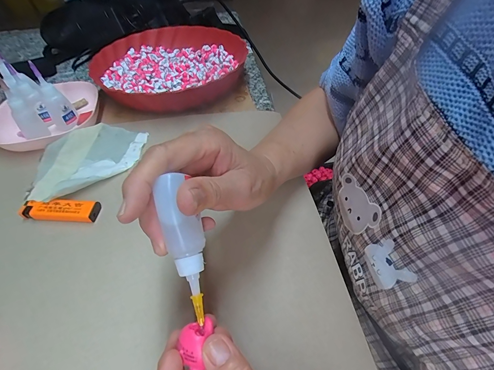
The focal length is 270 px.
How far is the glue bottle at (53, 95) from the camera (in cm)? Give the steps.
Endpoints: (28, 60), (72, 128)
Actual size ~ 10.7 cm
Apparent size = sqrt((72 - 28)**2 + (128 - 60)**2) = 81 px
Distance from the camera = focal length * actual size / apparent size = 270 * 10.7 / 81 = 35.7 cm
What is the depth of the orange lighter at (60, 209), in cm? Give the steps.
Endpoints: (20, 208), (100, 213)
Actual size ~ 8.7 cm
Apparent size = sqrt((100 - 20)**2 + (213 - 208)**2) = 80 px
Distance from the camera = focal length * actual size / apparent size = 270 * 8.7 / 80 = 29.4 cm
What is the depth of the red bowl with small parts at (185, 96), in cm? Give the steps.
Endpoints: (89, 72), (246, 58)
Actual size ~ 26.4 cm
Apparent size = sqrt((246 - 89)**2 + (72 - 58)**2) = 158 px
Distance from the camera = focal length * actual size / apparent size = 270 * 26.4 / 158 = 45.1 cm
